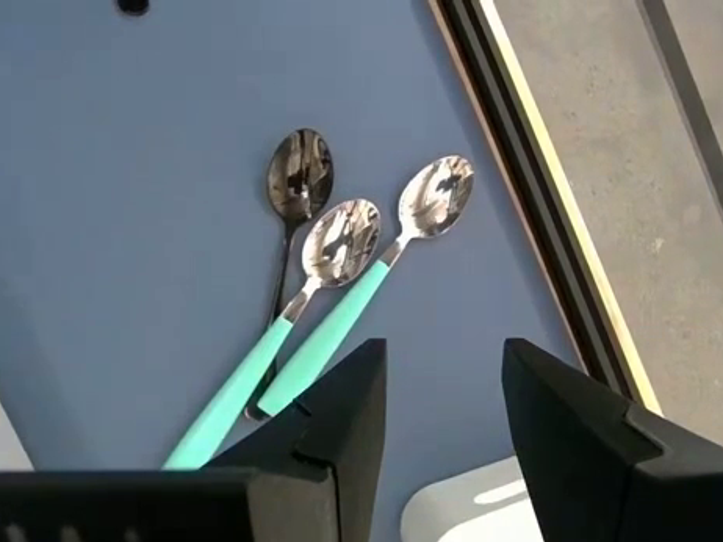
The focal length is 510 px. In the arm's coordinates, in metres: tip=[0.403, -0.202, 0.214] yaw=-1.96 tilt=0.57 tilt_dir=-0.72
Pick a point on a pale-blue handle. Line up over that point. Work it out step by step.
Pale-blue handle: at (309, 361)
Where the gripper would land: (354, 372)
Gap right in the image ≈ -0.027 m
Gap up in the image ≈ 0.006 m
Image right, in the arm's axes = (cos(yaw), sin(yaw)) = (cos(-1.96), sin(-1.96)) = (-0.379, -0.925)
Image up, in the arm's axes = (-sin(yaw), cos(yaw)) = (0.925, -0.379)
Move = gap right · image right + gap up · image up = -0.027 · (-0.379, -0.925) + 0.006 · (0.925, -0.379) = (0.016, 0.023) m
New position = tip + move = (0.403, -0.202) + (0.016, 0.023) = (0.419, -0.179) m
Length of the move = √(0.016² + 0.023²) = 0.028 m
Lined up already (within 0.02 m)? 0.028 ≥ 0.02, so no
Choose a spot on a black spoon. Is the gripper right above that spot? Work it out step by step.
Black spoon: at (302, 171)
Where the gripper would land: (354, 372)
Gap right in the image ≈ -0.035 m
Gap up in the image ≈ 0.115 m
Image right, in the arm's axes = (cos(yaw), sin(yaw)) = (cos(-1.96), sin(-1.96)) = (-0.379, -0.925)
Image up, in the arm's axes = (-sin(yaw), cos(yaw)) = (0.925, -0.379)
Move = gap right · image right + gap up · image up = -0.035 · (-0.379, -0.925) + 0.115 · (0.925, -0.379) = (0.120, -0.011) m
New position = tip + move = (0.403, -0.202) + (0.120, -0.011) = (0.523, -0.213) m
Length of the move = √(0.120² + (-0.011)²) = 0.121 m
Lined up (within 0.02 m)? 0.121 ≥ 0.02, so no
